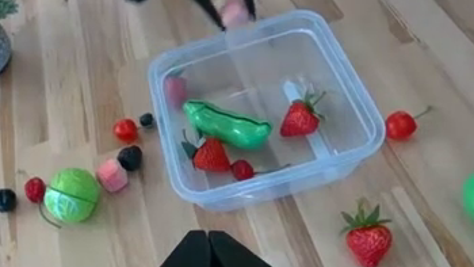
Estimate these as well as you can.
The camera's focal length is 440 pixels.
Could a parallel gripper set to 32 centimetres close around the tupperware @ (343,91)?
1. No
2. Yes
2
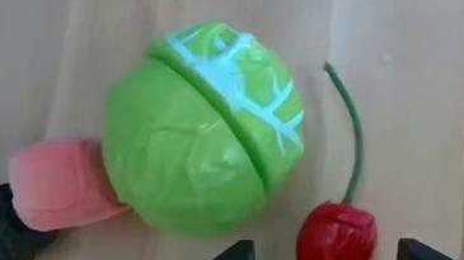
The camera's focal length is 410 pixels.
Could a parallel gripper set to 10 centimetres close around the green cabbage-like ball @ (205,146)?
1. No
2. Yes
2
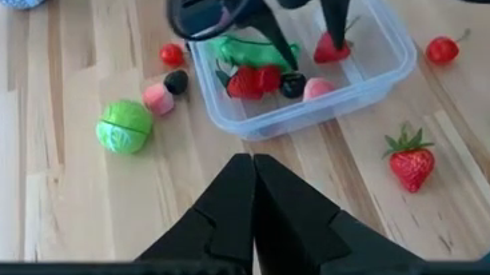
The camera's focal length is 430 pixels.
Could a parallel gripper set to 2 centimetres close around the green ball @ (124,126)?
1. No
2. Yes
1
